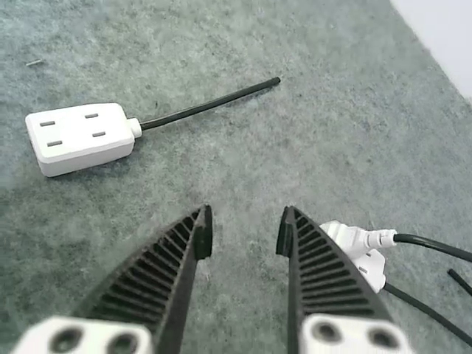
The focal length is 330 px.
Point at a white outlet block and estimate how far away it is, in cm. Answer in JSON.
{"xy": [81, 136], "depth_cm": 18.0}
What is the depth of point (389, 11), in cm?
42.4
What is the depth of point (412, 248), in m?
0.261
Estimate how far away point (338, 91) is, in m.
0.318
